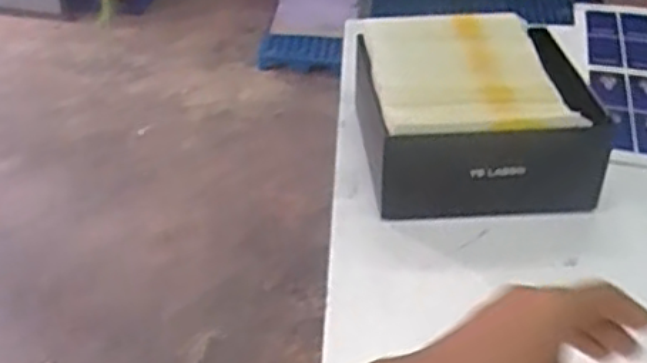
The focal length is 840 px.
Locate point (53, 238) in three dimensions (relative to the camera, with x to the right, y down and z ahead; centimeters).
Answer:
(-63.6, 13.4, 196.1)

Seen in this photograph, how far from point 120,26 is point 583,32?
5.712 feet

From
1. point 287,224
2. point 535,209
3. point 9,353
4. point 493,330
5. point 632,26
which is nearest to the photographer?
point 493,330

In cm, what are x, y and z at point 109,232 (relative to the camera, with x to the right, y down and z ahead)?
(-50.3, 12.0, 195.4)

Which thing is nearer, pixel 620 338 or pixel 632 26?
pixel 620 338

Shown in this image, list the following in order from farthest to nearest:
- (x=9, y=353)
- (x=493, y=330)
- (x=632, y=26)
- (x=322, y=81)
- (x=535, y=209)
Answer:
(x=322, y=81) → (x=9, y=353) → (x=632, y=26) → (x=535, y=209) → (x=493, y=330)

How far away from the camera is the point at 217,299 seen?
5.798 ft

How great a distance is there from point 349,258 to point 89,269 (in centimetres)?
116.1

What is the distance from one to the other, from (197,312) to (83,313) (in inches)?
9.35

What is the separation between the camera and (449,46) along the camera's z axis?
0.916 m

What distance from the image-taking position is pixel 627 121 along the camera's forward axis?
3.319ft

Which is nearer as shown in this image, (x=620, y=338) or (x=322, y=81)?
(x=620, y=338)

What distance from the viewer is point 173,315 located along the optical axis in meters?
1.740

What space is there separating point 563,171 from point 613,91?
0.308 meters

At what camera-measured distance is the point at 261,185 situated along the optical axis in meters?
2.048

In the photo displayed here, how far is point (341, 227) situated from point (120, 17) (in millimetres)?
1994

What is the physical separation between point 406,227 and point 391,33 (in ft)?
0.728

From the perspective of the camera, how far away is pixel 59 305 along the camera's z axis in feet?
5.712

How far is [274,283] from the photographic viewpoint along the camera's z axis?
1.788 m

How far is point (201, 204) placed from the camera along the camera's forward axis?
2040mm

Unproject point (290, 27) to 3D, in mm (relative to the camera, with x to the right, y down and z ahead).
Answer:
(-103, -474, 2562)

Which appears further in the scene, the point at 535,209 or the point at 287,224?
the point at 287,224

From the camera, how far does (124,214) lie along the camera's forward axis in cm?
201.0
